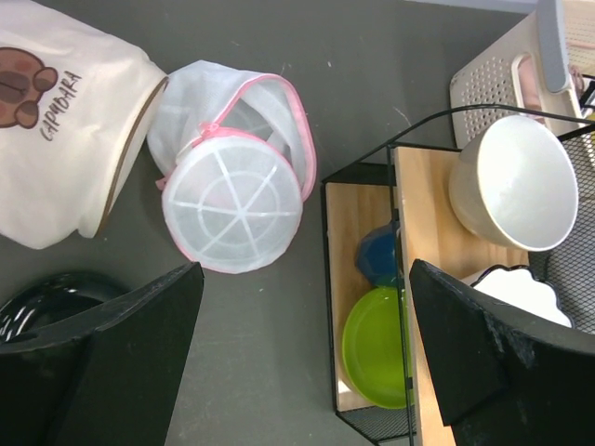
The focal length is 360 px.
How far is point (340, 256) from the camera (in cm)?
47.2
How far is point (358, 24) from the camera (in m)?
0.56
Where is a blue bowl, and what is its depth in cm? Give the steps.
Pixel: (379, 256)
Edges: (376, 229), (376, 285)
Size in the image = 285 - 229 = 56 px
Physical size: about 6.8 cm
Depth = focal length * physical size / size in the image = 360 * 6.8 / 56 = 43.7 cm
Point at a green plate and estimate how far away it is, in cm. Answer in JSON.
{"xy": [376, 348], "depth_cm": 45.7}
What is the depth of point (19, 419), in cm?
6.0
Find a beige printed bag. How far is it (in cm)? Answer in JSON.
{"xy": [65, 130], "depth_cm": 26.3}
